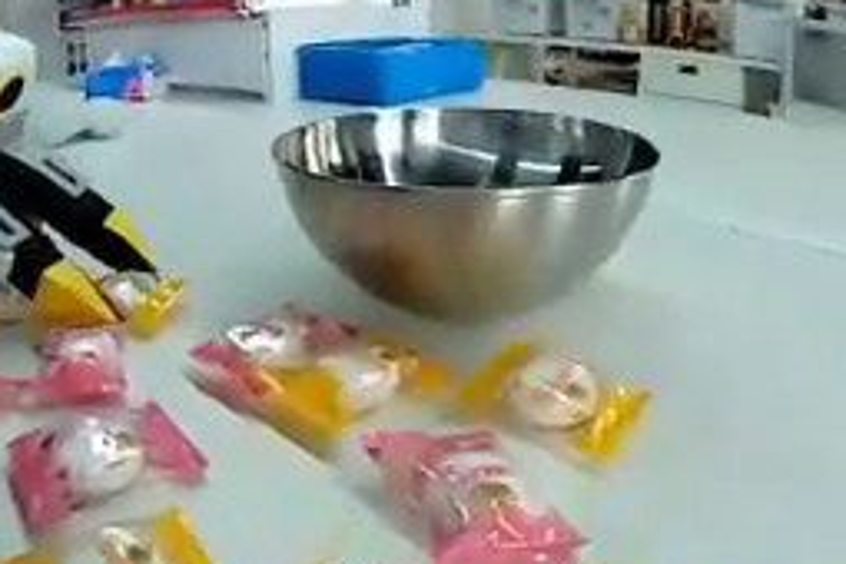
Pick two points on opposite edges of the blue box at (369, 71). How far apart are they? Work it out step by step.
True span ≈ 32.1 cm
Opposite edges: (296, 71), (486, 71)
Span in pixels = 486 − 296 = 190 px
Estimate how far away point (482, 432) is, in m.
0.263
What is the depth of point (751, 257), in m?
0.455
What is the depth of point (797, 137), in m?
0.888
